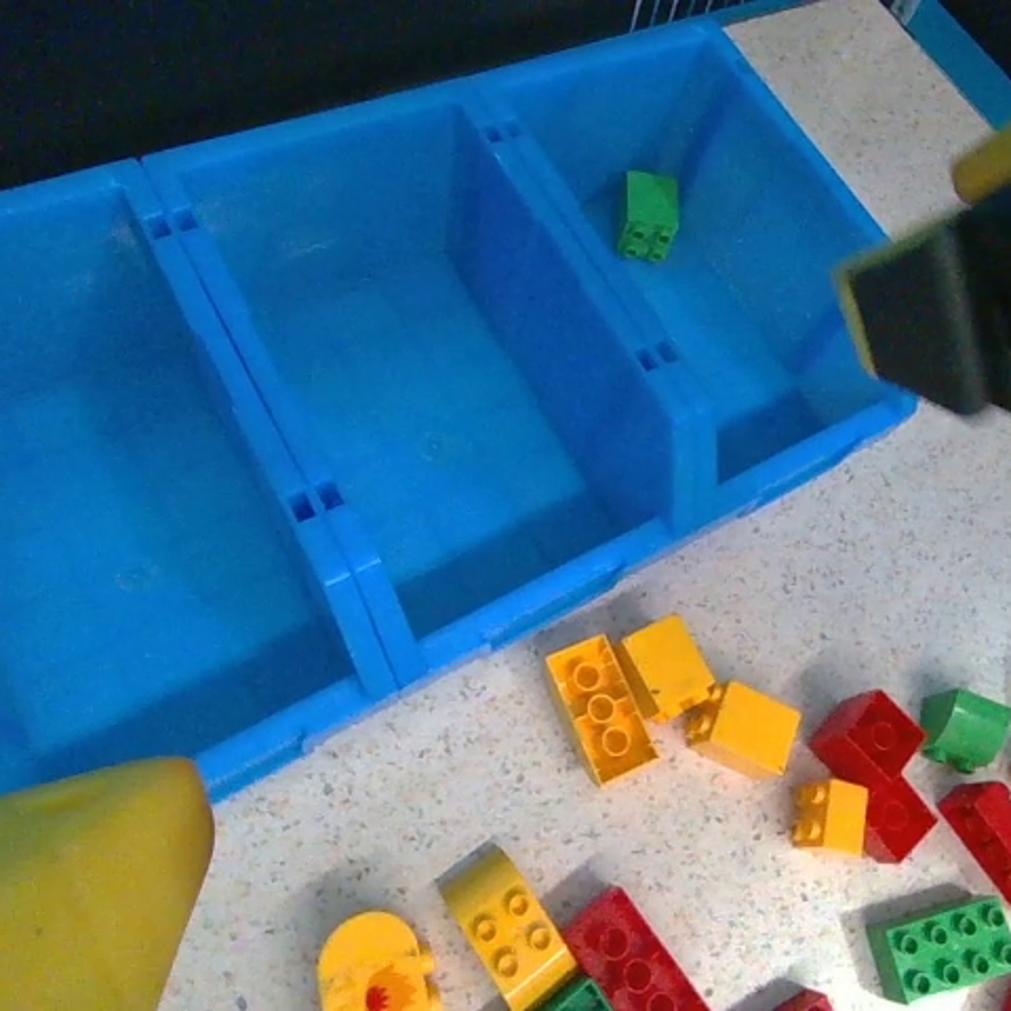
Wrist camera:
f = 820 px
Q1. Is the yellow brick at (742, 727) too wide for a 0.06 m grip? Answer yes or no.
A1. No

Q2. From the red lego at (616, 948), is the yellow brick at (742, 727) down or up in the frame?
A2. Up

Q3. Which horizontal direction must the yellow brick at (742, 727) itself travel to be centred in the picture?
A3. Left

